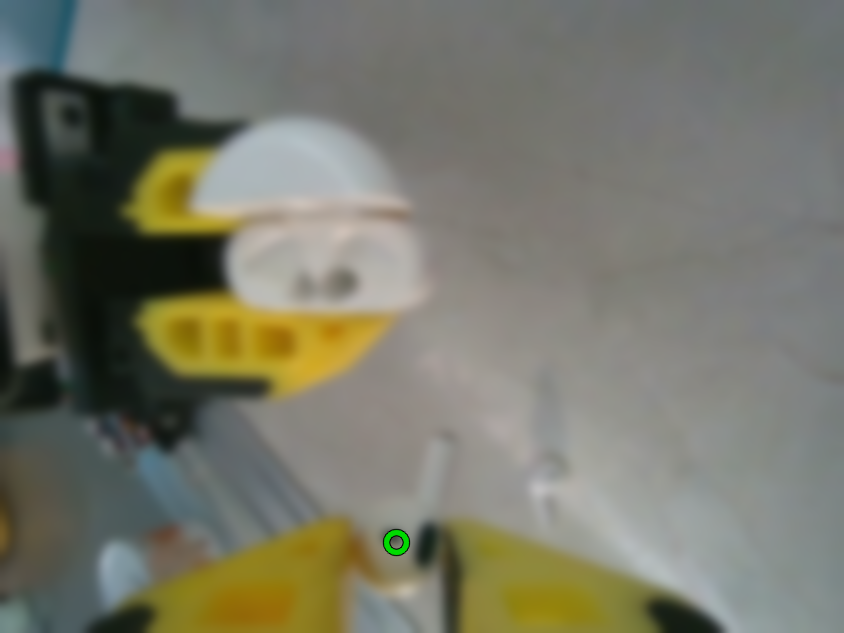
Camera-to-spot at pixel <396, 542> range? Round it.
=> 0.09 m
